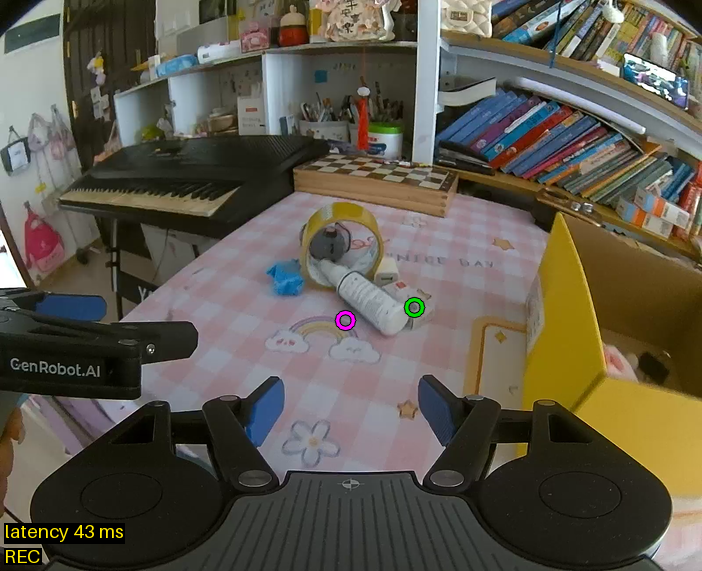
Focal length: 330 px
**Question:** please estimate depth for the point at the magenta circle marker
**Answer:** 12.4 in

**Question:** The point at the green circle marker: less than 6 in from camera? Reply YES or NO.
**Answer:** NO

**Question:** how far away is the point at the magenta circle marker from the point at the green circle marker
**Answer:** 2.7 in

